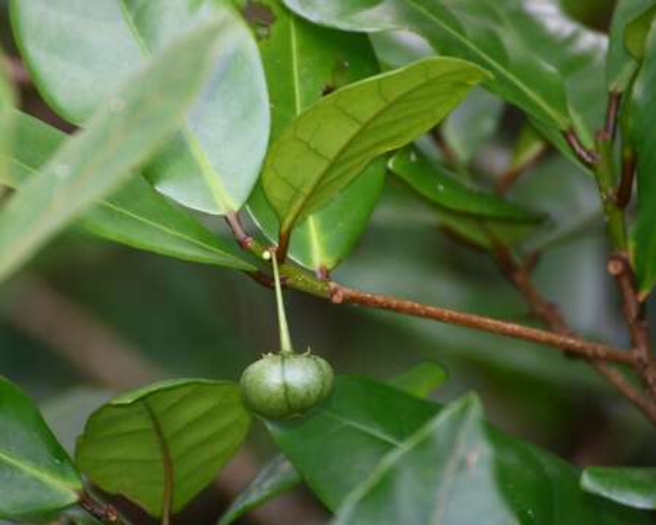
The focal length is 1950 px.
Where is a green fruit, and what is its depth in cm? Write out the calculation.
Location: (286, 384)
Endpoints: (242, 394), (331, 374)
Size in pixels = sqrt((331 - 242)^2 + (394 - 374)^2) = 91 px
Real size ≈ 1.6 cm
Depth = focal length * real size / size in pixels = 1950 * 1.6 / 91 = 34.3 cm
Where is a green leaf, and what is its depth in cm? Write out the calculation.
Location: (359, 131)
Endpoints: (268, 193), (464, 61)
Size in pixels = sqrt((464 - 268)^2 + (193 - 61)^2) = 236 px
Real size ≈ 4.3 cm
Depth = focal length * real size / size in pixels = 1950 * 4.3 / 236 = 35.5 cm
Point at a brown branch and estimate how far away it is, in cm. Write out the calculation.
Location: (480, 324)
Endpoints: (331, 286), (629, 356)
Size in pixels = sqrt((629 - 331)^2 + (356 - 286)^2) = 306 px
Real size ≈ 5.9 cm
Depth = focal length * real size / size in pixels = 1950 * 5.9 / 306 = 37.6 cm
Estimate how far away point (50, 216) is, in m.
0.277
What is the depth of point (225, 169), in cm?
37.1
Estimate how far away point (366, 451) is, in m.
0.364
